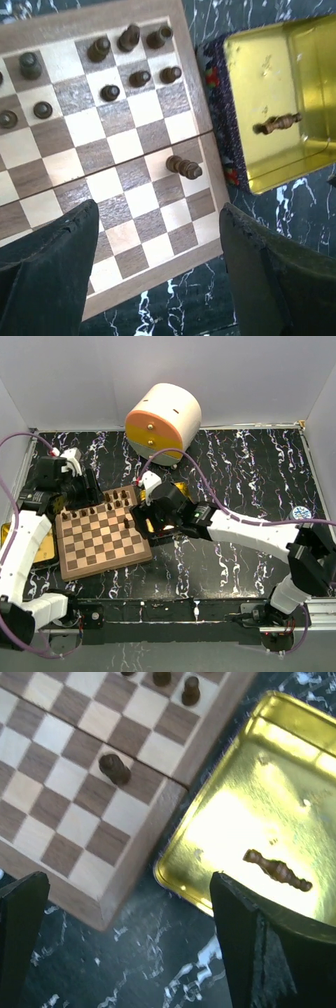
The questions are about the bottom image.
### Tell me how much farther the gripper must advance to line up with the gold tin at [280, 811].
Approx. 106 mm

### Say whether the gold tin at [280, 811] is left of the gripper.
No

